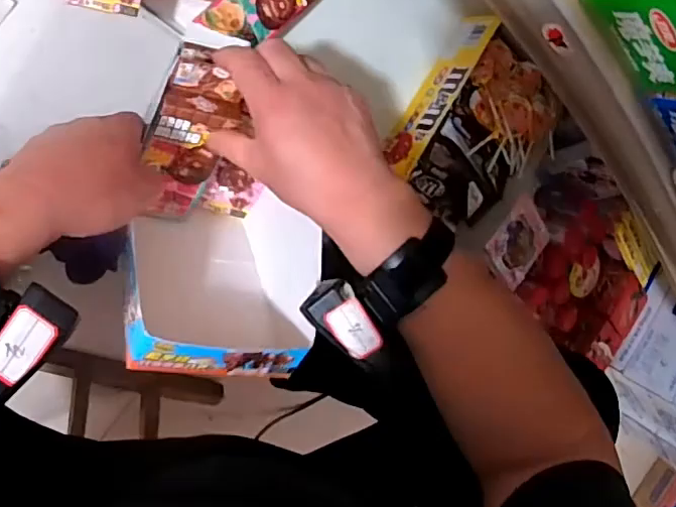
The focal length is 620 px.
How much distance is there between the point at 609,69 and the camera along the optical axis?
312mm

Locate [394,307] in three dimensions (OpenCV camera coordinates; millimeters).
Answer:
(37, 35, 399)

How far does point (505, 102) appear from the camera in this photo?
0.681 metres

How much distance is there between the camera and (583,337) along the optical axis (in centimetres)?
88.8

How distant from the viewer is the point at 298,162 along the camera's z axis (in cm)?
39.1

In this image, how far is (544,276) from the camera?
0.804m

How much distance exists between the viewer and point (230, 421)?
0.912m

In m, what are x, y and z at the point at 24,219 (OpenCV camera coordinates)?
(-0.156, -0.016, 0.283)

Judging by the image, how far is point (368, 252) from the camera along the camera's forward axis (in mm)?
395

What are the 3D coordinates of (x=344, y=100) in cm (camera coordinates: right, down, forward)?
(0.7, -10.1, 40.9)

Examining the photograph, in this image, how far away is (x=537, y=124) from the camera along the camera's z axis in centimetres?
74.1

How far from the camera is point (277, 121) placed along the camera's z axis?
390 mm
